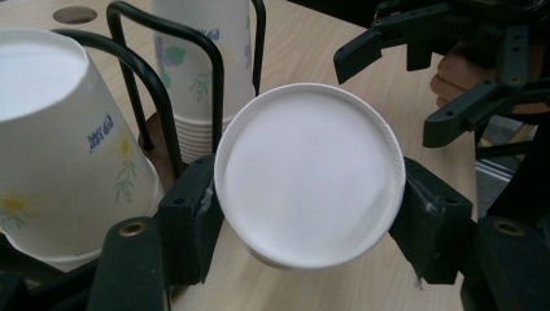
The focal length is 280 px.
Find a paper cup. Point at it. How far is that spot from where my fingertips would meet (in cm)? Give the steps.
Where the fingertips would meet: at (299, 174), depth ~ 11.4 cm
Paper cup: at (310, 165), depth ~ 7.9 cm
Forward = object depth - fingertip depth = 7.9 - 11.4 = -3.5 cm
Right of the fingertips ~ 0.0 cm
Down from the fingertips ~ -0.5 cm
Distance = sqrt(forward**2 + right**2 + down**2) = sqrt((-3.5)**2 + 0.0**2 + (-0.5)**2) = 3.5 cm
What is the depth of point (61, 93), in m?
0.09
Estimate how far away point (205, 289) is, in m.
0.18
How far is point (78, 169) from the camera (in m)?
0.10
